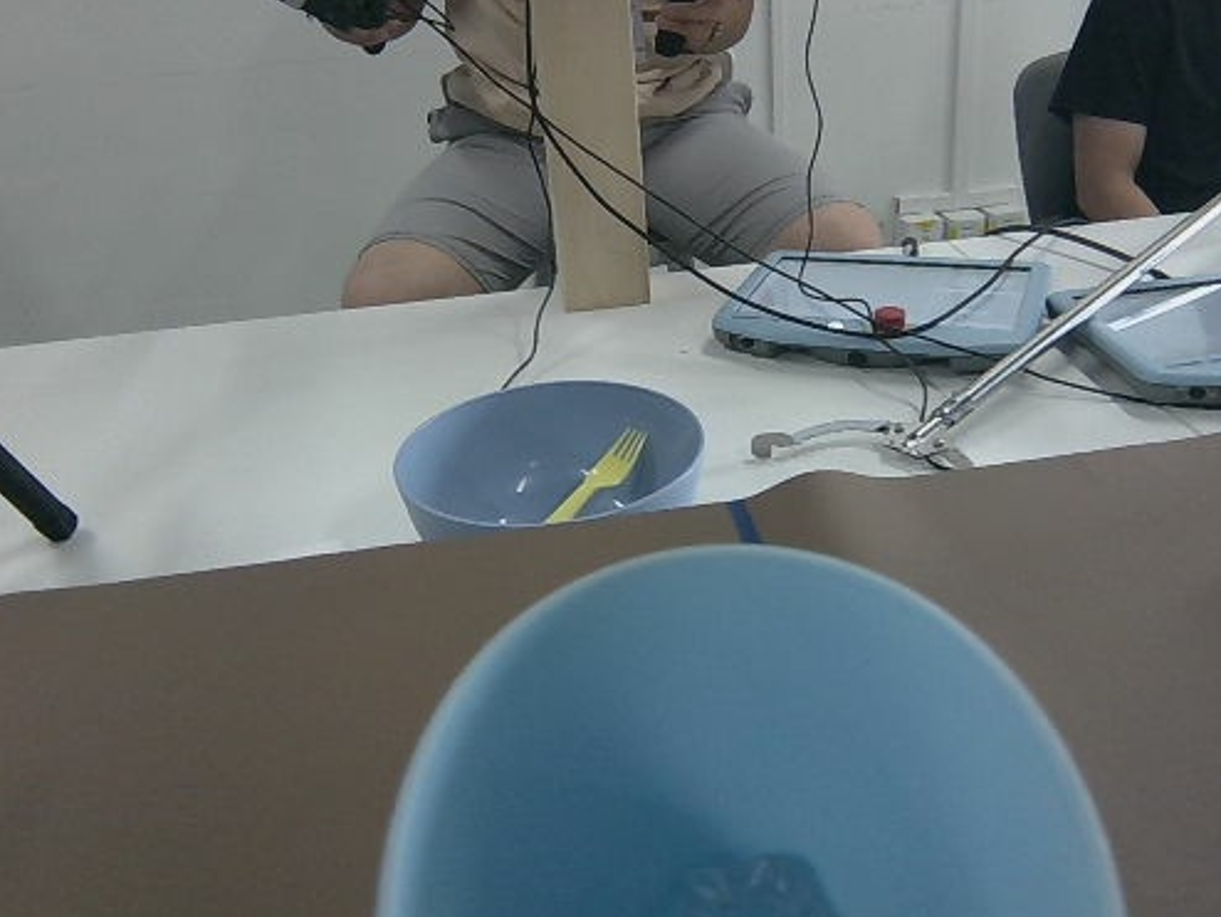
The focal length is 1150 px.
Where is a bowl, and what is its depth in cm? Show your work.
Position in the image: (490, 465)
Endpoints: (393, 475), (699, 432)
Apparent size = sqrt((699 - 393)^2 + (475 - 432)^2) = 309 px
Actual size: about 19.7 cm
Distance from the camera = focal length * actual size / apparent size = 1150 * 19.7 / 309 = 73.3 cm
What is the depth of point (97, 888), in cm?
40.4
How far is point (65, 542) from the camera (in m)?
0.797
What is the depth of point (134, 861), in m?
0.415
